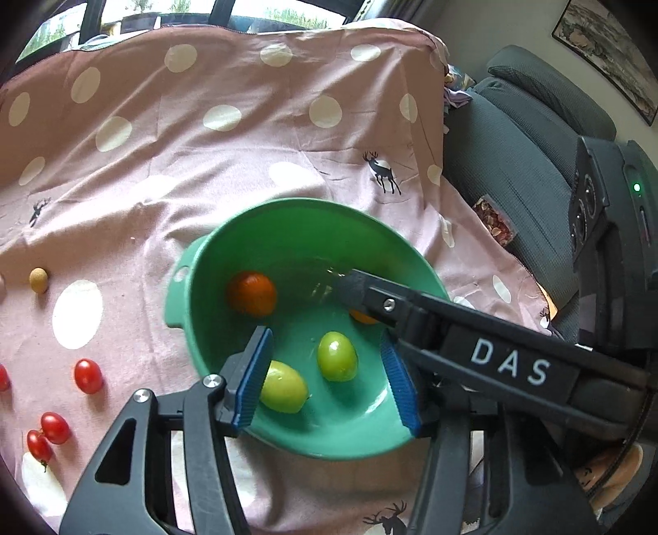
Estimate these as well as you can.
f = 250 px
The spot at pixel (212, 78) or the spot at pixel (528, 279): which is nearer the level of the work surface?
It's the spot at pixel (528, 279).

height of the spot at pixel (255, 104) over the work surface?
Its height is 4.9 centimetres.

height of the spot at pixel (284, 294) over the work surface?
It's 0.0 centimetres up.

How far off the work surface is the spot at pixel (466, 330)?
It's 16.4 centimetres up.

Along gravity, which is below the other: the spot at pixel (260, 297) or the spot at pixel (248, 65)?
The spot at pixel (260, 297) is lower.

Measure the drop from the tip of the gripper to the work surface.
I'd estimate 8.6 centimetres.

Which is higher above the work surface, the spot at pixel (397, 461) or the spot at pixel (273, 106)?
It's the spot at pixel (273, 106).

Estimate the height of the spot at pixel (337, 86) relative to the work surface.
It's 11.6 centimetres up.

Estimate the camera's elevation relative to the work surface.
The camera is at 20.2 centimetres.

